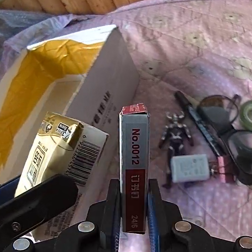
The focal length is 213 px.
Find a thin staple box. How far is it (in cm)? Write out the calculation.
Location: (134, 167)
Endpoints: (119, 169), (148, 169)
Apparent size = 148 - 119 = 29 px
True size: about 1.4 cm
Depth = focal length * true size / apparent size = 213 * 1.4 / 29 = 10.3 cm
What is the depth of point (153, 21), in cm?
48.9
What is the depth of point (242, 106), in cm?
27.4
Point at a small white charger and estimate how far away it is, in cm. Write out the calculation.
Location: (190, 167)
Endpoints: (188, 155), (191, 182)
Apparent size = sqrt((191 - 188)^2 + (182 - 155)^2) = 27 px
True size: about 3.2 cm
Depth = focal length * true size / apparent size = 213 * 3.2 / 27 = 25.2 cm
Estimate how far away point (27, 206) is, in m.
0.090
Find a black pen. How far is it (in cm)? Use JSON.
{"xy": [198, 122], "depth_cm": 28.6}
